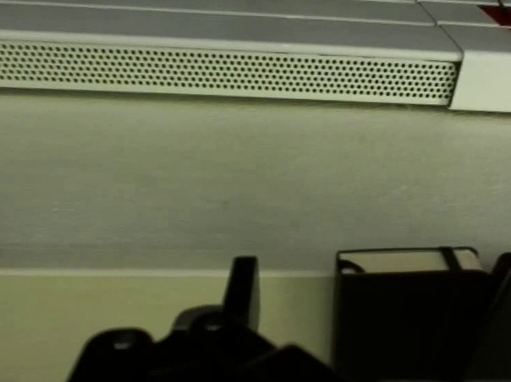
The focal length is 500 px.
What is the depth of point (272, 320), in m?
0.259
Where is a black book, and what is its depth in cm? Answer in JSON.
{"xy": [405, 319], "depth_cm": 24.8}
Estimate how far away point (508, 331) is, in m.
0.230
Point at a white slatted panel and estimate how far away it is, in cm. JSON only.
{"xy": [134, 17], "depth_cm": 38.1}
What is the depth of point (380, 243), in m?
0.263
